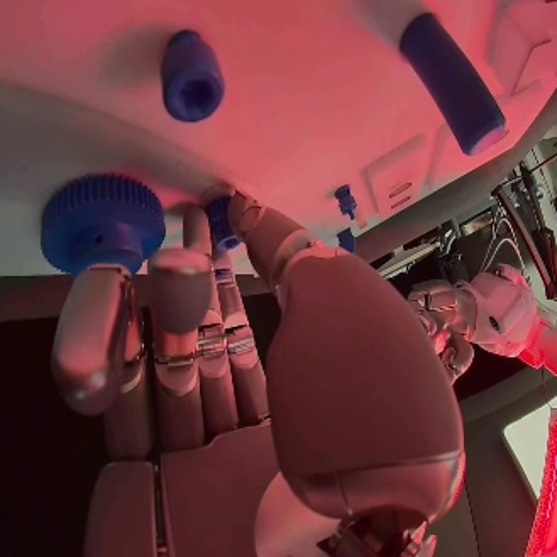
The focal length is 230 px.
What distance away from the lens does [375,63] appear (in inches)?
2.77

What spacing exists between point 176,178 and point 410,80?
0.379 feet

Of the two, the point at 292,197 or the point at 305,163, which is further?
the point at 292,197

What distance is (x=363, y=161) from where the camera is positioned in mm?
142

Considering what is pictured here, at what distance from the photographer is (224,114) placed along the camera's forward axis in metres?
0.073

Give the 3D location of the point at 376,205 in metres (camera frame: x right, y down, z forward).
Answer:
(0.105, -0.063, 0.228)

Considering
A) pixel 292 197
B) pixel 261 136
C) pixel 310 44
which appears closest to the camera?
pixel 310 44

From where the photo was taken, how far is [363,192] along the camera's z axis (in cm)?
18.8

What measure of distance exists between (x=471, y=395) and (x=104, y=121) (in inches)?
143.06

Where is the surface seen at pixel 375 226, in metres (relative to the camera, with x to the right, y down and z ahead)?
(0.135, -0.060, 0.302)

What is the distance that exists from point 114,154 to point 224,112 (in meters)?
0.042

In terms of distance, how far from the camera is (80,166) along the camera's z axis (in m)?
0.062

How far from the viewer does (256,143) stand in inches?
3.69

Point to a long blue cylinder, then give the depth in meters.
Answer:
(451, 78), 0.045 meters

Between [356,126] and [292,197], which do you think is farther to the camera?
[292,197]

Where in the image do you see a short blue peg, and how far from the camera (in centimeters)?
(192, 73), 3.5 centimeters

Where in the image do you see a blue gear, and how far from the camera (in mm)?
(102,220), 75 mm

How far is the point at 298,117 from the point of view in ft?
0.291

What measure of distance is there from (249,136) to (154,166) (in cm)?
4.1

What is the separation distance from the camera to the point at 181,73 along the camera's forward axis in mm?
34
